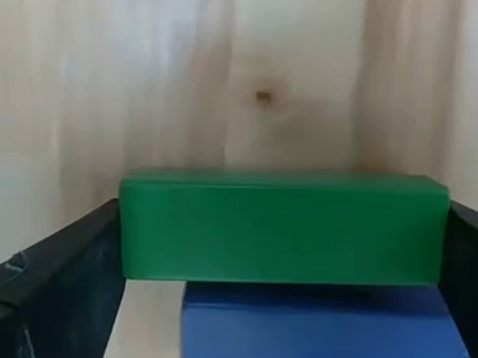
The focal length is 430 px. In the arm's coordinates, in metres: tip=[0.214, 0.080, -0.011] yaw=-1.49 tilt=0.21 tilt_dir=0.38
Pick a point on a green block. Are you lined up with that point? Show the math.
Green block: pixel (283, 227)
Spot straight below the gripper: (287, 220)
Offset right in the picture ≈ -0.002 m
Offset up in the picture ≈ 0.004 m
Picture right, in the arm's axes = (cos(yaw), sin(yaw)) = (cos(-1.49), sin(-1.49)) = (0.081, -0.997)
Picture up, in the arm's axes = (-sin(yaw), cos(yaw)) = (0.997, 0.081)
Move = offset right × picture right + offset up × picture up = -0.002 × (0.081, -0.997) + 0.004 × (0.997, 0.081) = (0.004, 0.002) m
Goal = tip + move = (0.214, 0.080) + (0.004, 0.002) = (0.218, 0.082) m
Distance to move = √(0.004² + 0.002²) = 0.004 m
Lined up (within 0.02 m)? 0.004 < 0.02, so yes
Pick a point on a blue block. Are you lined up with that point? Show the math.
Blue block: pixel (321, 333)
Spot straight below the gripper: (287, 220)
Offset right in the picture ≈ 0.008 m
Offset up in the picture ≈ -0.022 m
Picture right, in the arm's axes = (cos(yaw), sin(yaw)) = (cos(-1.49), sin(-1.49)) = (0.081, -0.997)
Picture up, in the arm's axes = (-sin(yaw), cos(yaw)) = (0.997, 0.081)
Move = offset right × picture right + offset up × picture up = 0.008 × (0.081, -0.997) + (-0.022) × (0.997, 0.081) = (-0.021, -0.010) m
Goal = tip + move = (0.214, 0.080) + (-0.021, -0.010) = (0.193, 0.070) m
Distance to move = √((-0.021)² + (-0.010)²) = 0.023 m
Lined up (within 0.02 m)? 0.023 ≥ 0.02, so no
